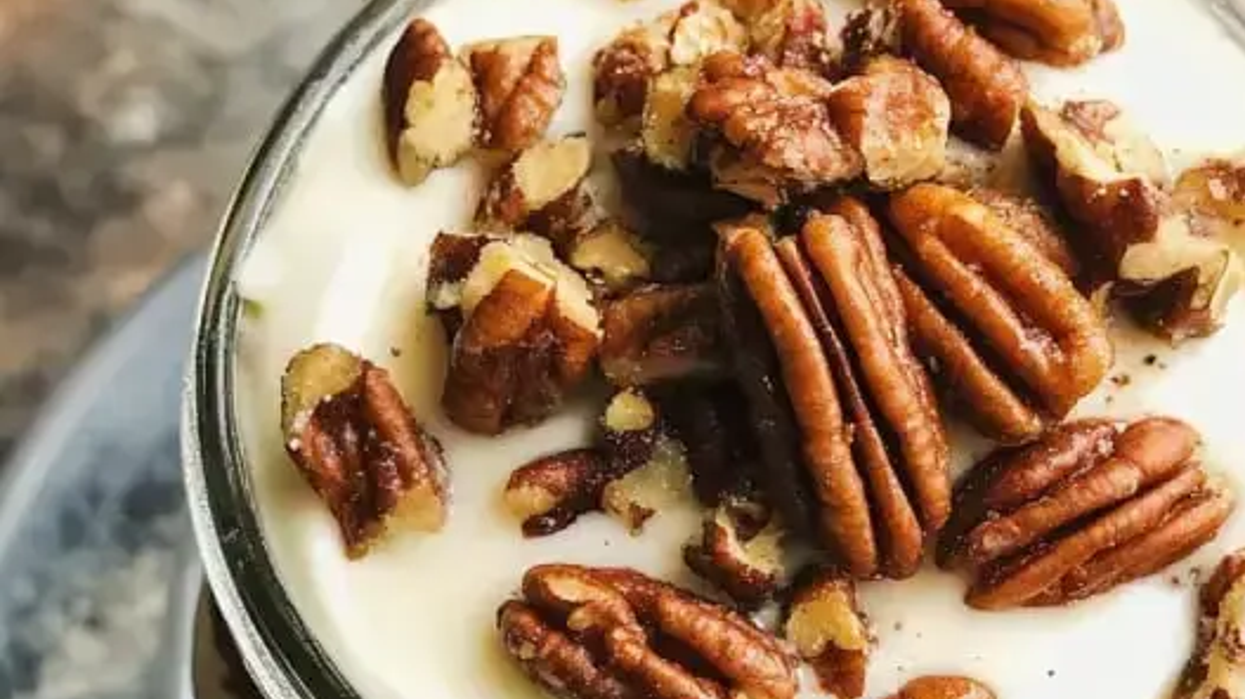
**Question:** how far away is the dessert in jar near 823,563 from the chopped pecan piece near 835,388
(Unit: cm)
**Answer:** 1.1 centimeters

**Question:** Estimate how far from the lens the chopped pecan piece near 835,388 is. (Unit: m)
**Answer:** 0.213 meters

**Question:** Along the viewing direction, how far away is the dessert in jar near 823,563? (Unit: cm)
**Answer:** 21.4 centimeters

